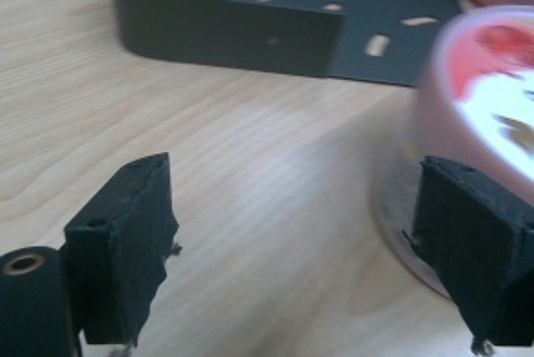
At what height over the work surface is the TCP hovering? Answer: 4.9 cm
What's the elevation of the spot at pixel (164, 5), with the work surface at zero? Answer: 3.5 cm
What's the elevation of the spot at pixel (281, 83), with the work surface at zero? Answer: 0.0 cm
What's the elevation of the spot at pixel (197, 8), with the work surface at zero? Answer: 3.6 cm
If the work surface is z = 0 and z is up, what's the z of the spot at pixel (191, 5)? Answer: 3.7 cm
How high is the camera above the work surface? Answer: 14.6 cm
